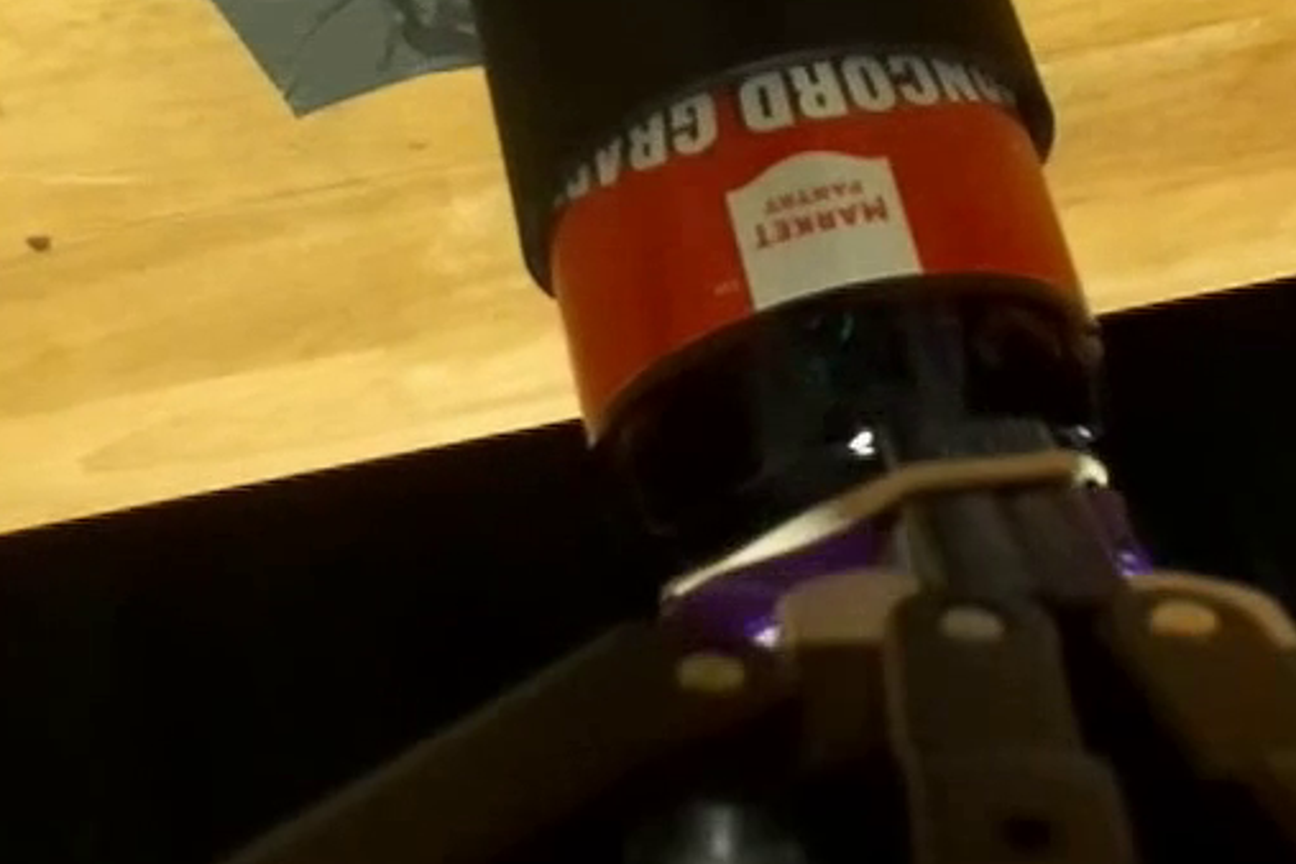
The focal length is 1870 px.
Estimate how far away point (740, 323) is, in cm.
23.4
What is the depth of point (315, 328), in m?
0.439
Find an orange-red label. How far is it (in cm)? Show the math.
Pixel: (819, 175)
Endpoints: (553, 285), (1033, 148)
Apparent span = sqrt((1033 - 553)**2 + (285 - 148)**2) = 499 px
True span ~ 6.7 cm
Depth = focal length * true span / apparent span = 1870 * 6.7 / 499 = 25.1 cm
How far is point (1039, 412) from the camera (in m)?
0.242
